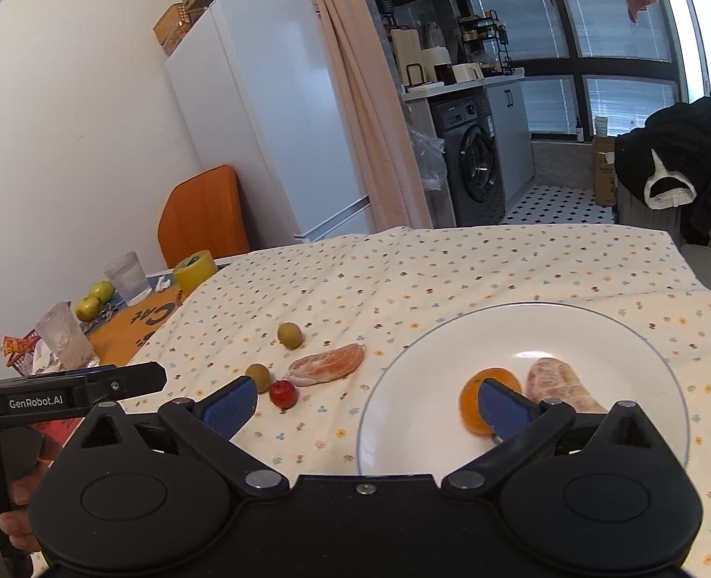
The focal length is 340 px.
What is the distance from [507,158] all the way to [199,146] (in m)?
1.796

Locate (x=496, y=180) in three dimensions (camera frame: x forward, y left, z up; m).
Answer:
(1.878, -0.842, 0.656)

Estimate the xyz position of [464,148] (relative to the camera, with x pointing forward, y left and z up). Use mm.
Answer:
(1581, -546, 713)

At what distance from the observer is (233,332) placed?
1.351ft

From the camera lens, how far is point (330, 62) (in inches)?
39.09

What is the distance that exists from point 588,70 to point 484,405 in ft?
8.816

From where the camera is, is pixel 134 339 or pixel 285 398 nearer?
pixel 285 398

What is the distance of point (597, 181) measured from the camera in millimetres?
1782

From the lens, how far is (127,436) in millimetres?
61

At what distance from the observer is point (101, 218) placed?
1.036 metres

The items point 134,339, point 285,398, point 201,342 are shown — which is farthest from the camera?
point 134,339

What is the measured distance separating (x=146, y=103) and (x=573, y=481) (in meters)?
1.552

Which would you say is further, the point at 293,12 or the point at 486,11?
the point at 486,11

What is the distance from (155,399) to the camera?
13.20 inches

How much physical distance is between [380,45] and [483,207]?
1090 mm

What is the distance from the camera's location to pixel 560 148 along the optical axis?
2.075 metres

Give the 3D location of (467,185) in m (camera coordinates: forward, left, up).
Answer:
(1.656, -0.570, 0.532)

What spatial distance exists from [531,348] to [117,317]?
2.493 ft

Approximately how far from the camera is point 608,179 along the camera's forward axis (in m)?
1.699

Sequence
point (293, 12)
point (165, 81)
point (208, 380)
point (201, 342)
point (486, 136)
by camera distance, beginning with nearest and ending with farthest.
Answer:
1. point (208, 380)
2. point (201, 342)
3. point (293, 12)
4. point (165, 81)
5. point (486, 136)

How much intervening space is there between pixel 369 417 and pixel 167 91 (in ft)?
4.876

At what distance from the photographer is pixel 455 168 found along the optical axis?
1.557 meters

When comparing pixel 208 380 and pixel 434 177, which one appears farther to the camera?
pixel 434 177
